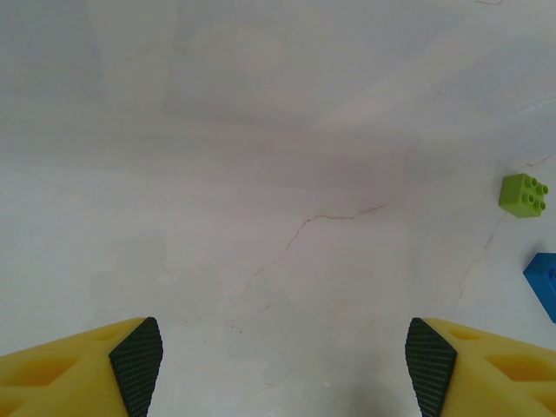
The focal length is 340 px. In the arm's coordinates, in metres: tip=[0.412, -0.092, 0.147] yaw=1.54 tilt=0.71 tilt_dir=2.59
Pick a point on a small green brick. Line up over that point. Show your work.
Small green brick: at (524, 192)
Going straight down, the gripper lands at: (201, 293)
Gap right in the picture: about 0.283 m
Gap up in the picture: about 0.078 m
Picture right, in the arm's axes = (cos(yaw), sin(yaw)) = (cos(1.54), sin(1.54)) = (0.031, 1.000)
Picture up, in the arm's axes = (-sin(yaw), cos(yaw)) = (-1.000, 0.031)
Move = gap right * picture right + gap up * picture up = 0.283 * (0.031, 1.000) + 0.078 * (-1.000, 0.031) = (-0.069, 0.285) m
New position = tip + move = (0.412, -0.092) + (-0.069, 0.285) = (0.343, 0.193) m
Length of the move = sqrt((-0.069)^2 + 0.285^2) = 0.293 m
Already lined up (within 0.02 m)? 0.293 >= 0.02, so no
